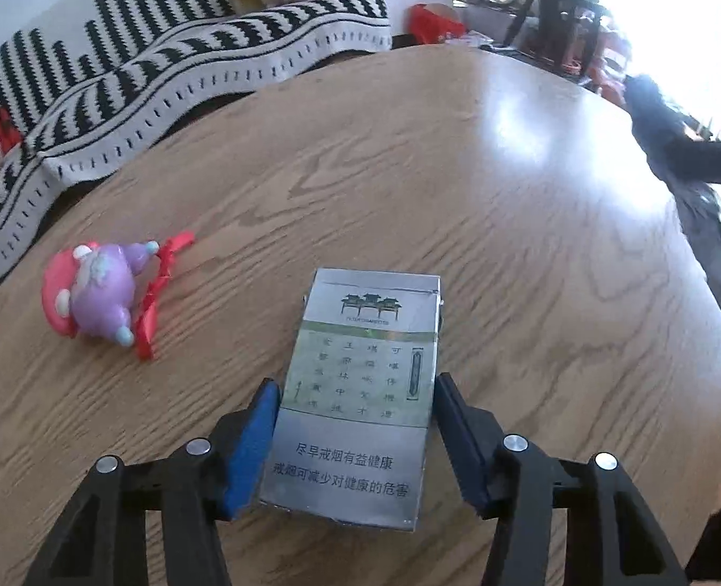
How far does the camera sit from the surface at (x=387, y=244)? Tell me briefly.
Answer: In camera coordinates, the surface at (x=387, y=244) has a depth of 17.1 cm.
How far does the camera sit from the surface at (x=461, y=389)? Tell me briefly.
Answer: In camera coordinates, the surface at (x=461, y=389) has a depth of 12.6 cm.
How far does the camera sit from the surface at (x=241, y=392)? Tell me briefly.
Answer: In camera coordinates, the surface at (x=241, y=392) has a depth of 13.1 cm.
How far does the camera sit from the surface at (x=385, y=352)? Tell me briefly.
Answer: In camera coordinates, the surface at (x=385, y=352) has a depth of 12.0 cm.
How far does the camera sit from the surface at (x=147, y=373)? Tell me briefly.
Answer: In camera coordinates, the surface at (x=147, y=373) has a depth of 13.8 cm.
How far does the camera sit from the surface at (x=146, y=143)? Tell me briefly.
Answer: In camera coordinates, the surface at (x=146, y=143) has a depth of 58.6 cm.
